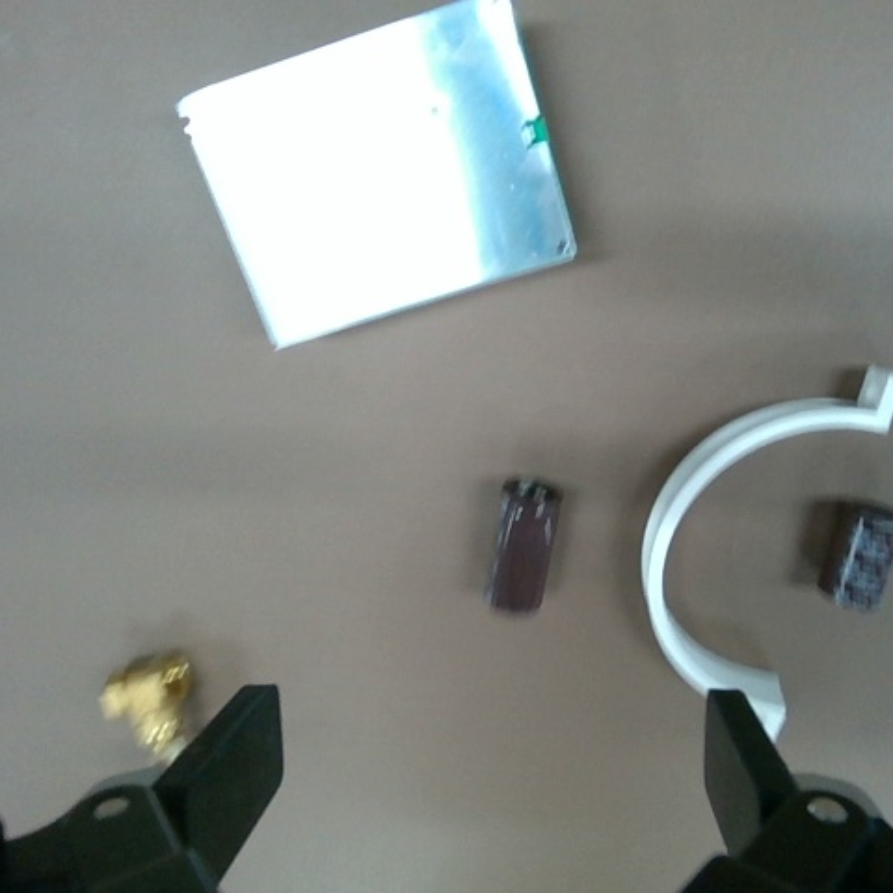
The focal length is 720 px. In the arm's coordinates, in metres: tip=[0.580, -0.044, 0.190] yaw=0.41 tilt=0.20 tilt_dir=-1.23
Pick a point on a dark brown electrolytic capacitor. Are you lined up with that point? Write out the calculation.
Dark brown electrolytic capacitor: pixel (529, 506)
Where the gripper would land: (521, 465)
Offset right in the image: about 0.003 m
Offset up in the image: about -0.012 m
Image right, in the arm's axes = (cos(yaw), sin(yaw)) = (cos(0.41), sin(0.41)) = (0.917, 0.399)
Image up, in the arm's axes = (-sin(yaw), cos(yaw)) = (-0.399, 0.917)
Move = offset right * image right + offset up * image up = 0.003 * (0.917, 0.399) + (-0.012) * (-0.399, 0.917) = (0.008, -0.010) m
New position = tip + move = (0.580, -0.044) + (0.008, -0.010) = (0.588, -0.054) m
Length of the move = sqrt(0.008^2 + (-0.010)^2) = 0.013 m
Lined up (within 0.02 m)? 0.013 < 0.02, so yes
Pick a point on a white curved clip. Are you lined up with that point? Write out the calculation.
White curved clip: pixel (869, 413)
Where the gripper would land: (521, 465)
Offset right in the image: about 0.156 m
Offset up in the image: about 0.029 m
Image right, in the arm's axes = (cos(yaw), sin(yaw)) = (cos(0.41), sin(0.41)) = (0.917, 0.399)
Image up, in the arm's axes = (-sin(yaw), cos(yaw)) = (-0.399, 0.917)
Move = offset right * image right + offset up * image up = 0.156 * (0.917, 0.399) + 0.029 * (-0.399, 0.917) = (0.131, 0.089) m
New position = tip + move = (0.580, -0.044) + (0.131, 0.089) = (0.711, 0.045) m
Length of the move = sqrt(0.131^2 + 0.089^2) = 0.158 m
Lined up (within 0.02 m)? 0.158 >= 0.02, so no
